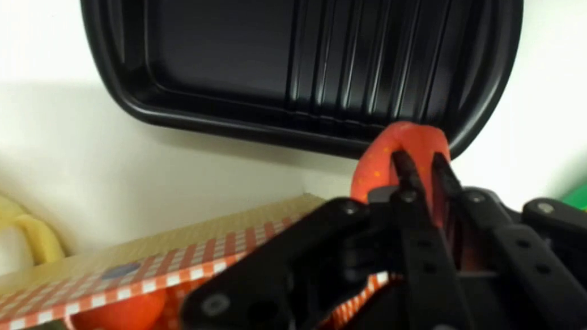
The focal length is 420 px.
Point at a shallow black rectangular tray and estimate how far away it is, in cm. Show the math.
Position in the image: (290, 34)
Edge pixels: (89, 39), (518, 39)
Span in the image = 518 - 89 = 429 px
Physical span: about 25.3 cm
Distance from the camera = focal length * physical span / span in the image = 420 * 25.3 / 429 = 24.8 cm
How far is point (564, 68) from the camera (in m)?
0.256
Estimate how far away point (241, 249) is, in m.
0.198
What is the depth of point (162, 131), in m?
0.304
